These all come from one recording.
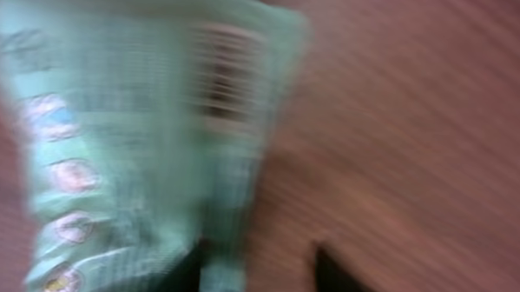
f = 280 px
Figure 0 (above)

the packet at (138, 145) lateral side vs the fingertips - Left.
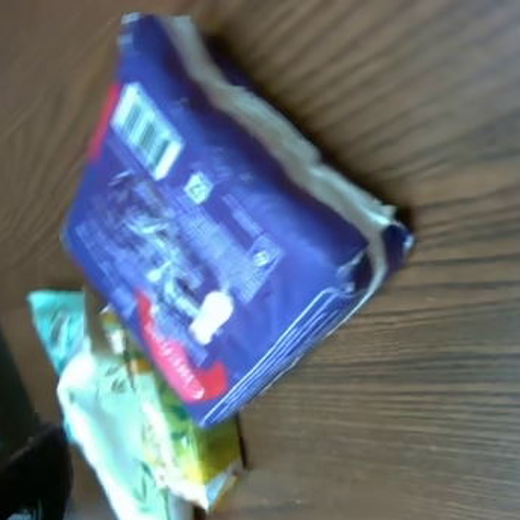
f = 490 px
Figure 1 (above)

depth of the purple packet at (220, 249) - 18 cm.
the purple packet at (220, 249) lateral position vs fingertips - 3 cm to the left.
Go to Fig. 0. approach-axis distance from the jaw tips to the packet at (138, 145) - 2 cm.
